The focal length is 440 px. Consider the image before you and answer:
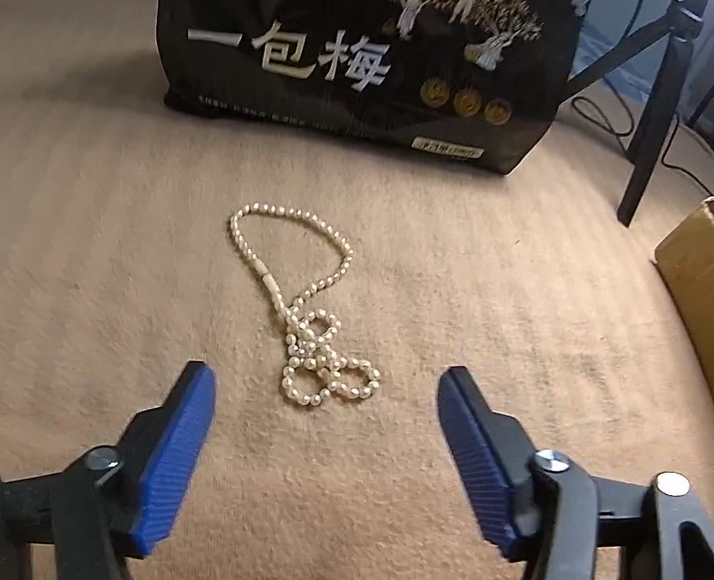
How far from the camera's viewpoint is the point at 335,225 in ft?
0.705

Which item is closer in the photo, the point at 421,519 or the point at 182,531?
the point at 182,531

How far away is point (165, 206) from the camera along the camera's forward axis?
0.633ft

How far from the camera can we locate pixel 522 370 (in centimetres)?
19.7

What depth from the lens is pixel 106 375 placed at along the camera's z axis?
14.4cm

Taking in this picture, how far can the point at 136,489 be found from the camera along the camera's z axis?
0.066m

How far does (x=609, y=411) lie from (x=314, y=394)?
0.152 metres

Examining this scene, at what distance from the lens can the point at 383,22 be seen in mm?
204

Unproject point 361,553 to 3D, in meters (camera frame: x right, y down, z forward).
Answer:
(0.003, 0.093, 0.137)

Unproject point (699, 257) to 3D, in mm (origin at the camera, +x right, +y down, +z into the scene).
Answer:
(234, -17, 234)

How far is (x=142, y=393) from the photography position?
0.478 ft

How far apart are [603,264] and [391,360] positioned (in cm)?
17.3

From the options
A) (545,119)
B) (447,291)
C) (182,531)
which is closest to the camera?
(182,531)

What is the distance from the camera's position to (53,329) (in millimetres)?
146

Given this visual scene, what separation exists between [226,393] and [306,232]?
0.285 ft

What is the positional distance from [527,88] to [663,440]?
21.6cm

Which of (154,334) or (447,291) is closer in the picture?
(154,334)

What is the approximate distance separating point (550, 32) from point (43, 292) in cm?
29.0

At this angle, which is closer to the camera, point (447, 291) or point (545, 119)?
point (447, 291)

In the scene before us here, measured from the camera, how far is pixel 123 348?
0.152m

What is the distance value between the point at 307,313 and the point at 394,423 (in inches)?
2.26

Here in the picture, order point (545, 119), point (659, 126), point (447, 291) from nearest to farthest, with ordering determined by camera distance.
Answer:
1. point (447, 291)
2. point (545, 119)
3. point (659, 126)

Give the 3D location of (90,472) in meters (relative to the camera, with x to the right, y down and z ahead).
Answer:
(-0.048, 0.035, 0.066)
